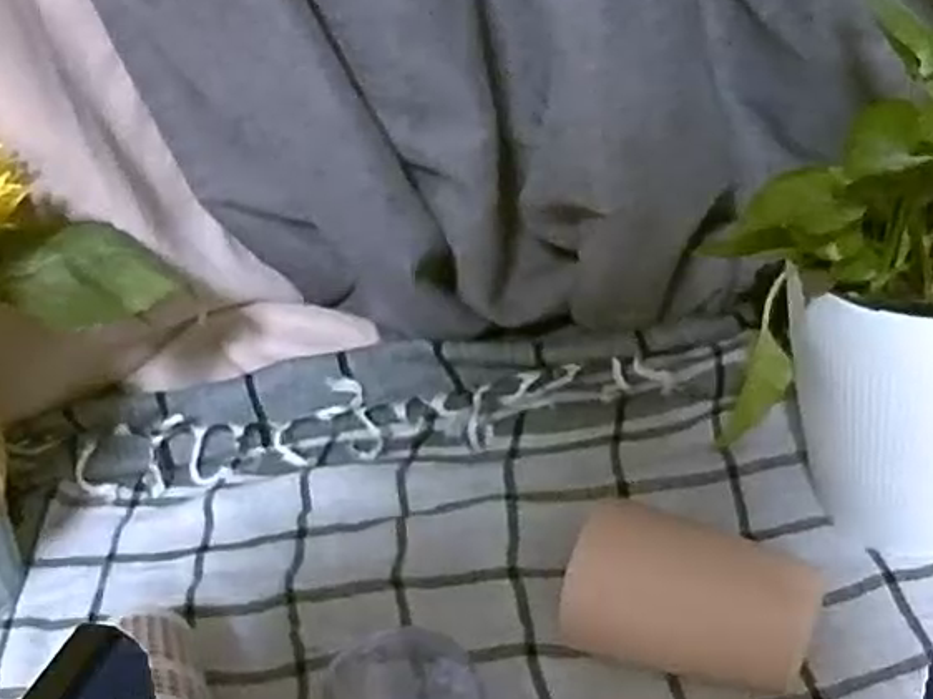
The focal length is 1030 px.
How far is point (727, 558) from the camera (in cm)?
42.9
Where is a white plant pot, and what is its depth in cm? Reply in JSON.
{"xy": [922, 410], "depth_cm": 42.8}
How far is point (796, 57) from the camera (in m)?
0.552
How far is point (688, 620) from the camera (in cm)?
42.3
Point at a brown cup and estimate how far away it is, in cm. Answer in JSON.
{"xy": [683, 598], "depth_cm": 42.4}
